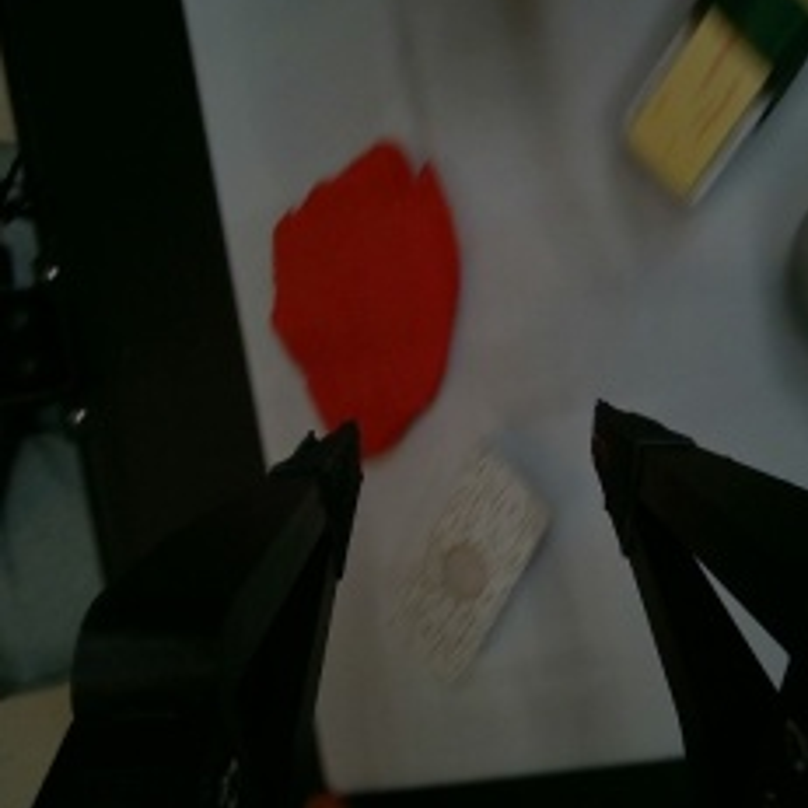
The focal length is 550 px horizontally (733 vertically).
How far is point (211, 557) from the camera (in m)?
0.08
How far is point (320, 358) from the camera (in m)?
0.25
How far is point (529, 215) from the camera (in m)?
0.24
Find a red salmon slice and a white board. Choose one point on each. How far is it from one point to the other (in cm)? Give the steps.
Red salmon slice: pixel (365, 285), depth ≈ 25.0 cm
White board: pixel (561, 138), depth ≈ 24.4 cm
Gap across the image ≈ 10.0 cm
Depth gap = 25.0 - 24.4 = 0.6 cm
Distance = √(gap across the image² + depth gap²) = √(10.0² + 0.6²) = 10.0 cm
